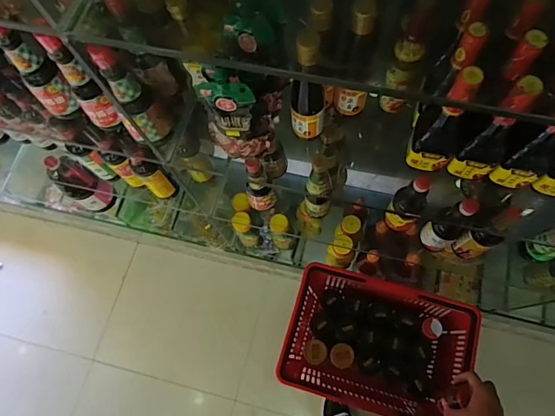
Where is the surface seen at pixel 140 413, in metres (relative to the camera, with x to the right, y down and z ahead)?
(-0.560, 0.841, 1.627)

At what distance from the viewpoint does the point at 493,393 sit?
2.479 feet

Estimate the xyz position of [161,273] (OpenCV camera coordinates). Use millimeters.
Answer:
(-520, 294, 1803)

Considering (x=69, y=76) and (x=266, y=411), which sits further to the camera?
(x=266, y=411)

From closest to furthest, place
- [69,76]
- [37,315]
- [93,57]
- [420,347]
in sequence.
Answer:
[93,57] → [69,76] → [420,347] → [37,315]

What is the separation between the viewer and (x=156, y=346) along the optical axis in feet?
5.618

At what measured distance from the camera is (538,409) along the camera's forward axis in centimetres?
199.4

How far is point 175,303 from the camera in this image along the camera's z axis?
5.776 feet

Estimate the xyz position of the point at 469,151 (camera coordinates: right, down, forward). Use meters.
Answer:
(0.293, -0.086, 0.596)

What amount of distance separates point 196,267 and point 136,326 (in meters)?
0.360

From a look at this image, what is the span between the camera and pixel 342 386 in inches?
43.45

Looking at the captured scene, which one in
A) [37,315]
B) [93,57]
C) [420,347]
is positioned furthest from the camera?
[37,315]

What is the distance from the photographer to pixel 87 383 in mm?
1695

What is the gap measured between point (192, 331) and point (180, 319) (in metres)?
0.074

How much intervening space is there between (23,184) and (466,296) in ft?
5.697

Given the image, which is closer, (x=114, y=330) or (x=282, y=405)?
(x=282, y=405)

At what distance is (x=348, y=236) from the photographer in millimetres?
1091

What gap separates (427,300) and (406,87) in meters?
0.694

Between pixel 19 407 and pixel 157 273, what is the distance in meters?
0.781

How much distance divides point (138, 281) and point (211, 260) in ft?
1.122

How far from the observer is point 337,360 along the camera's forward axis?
1080mm

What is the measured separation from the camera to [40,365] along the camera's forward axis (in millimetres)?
1743
